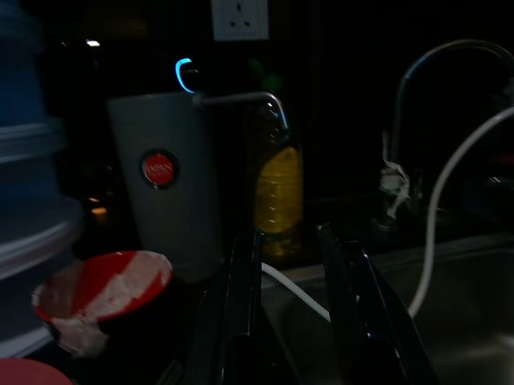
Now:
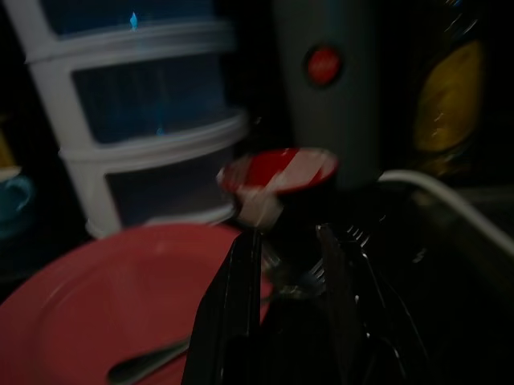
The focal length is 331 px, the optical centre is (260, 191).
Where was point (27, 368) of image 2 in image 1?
out of view
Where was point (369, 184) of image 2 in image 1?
[218, 271]
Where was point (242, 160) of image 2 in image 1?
[73, 267]
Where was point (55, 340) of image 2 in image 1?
out of view
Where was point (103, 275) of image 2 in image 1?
out of view
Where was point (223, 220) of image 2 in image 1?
[43, 345]
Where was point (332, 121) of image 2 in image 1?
[173, 219]
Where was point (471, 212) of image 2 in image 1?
[302, 293]
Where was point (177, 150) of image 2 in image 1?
out of view
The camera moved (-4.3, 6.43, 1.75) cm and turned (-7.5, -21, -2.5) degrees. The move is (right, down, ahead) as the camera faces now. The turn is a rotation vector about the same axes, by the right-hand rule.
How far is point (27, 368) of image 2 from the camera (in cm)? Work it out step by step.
Match in image 1: out of view, so can't triangulate
Depth ≈ 22.0 cm
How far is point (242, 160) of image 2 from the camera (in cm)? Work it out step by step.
Match in image 1: (73, 267)
Lens distortion: small
Without the rotation = (73, 267) rotated by (7.5, 21, 2.5) degrees = (211, 211)
Parallax in y = 211 − 160 = 51 px
Pixels from centre = 211 − 191 = 20 px
Depth = (focal length × move down − pixels from centre × move ahead) / parallax = (331 × 6.43 − 20 × 1.75) / 51 = (2128.33 − 35) / 51 = 2093.33 / 51 = 41.0 cm
